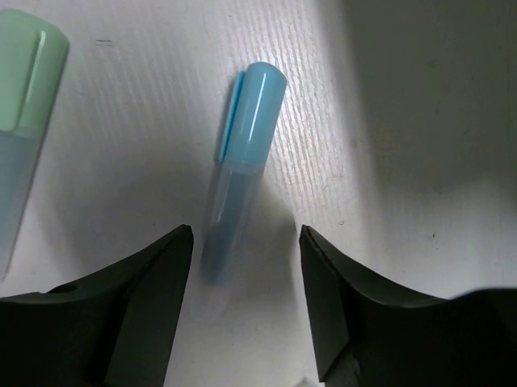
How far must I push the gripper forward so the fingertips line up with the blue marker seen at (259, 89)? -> 4cm.
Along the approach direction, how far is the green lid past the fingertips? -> 4cm.
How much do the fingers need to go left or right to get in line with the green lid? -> Left by 8cm.
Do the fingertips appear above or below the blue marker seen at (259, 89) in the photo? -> Below.
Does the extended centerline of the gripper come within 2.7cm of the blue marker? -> Nope.
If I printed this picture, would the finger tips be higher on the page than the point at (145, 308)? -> Yep.
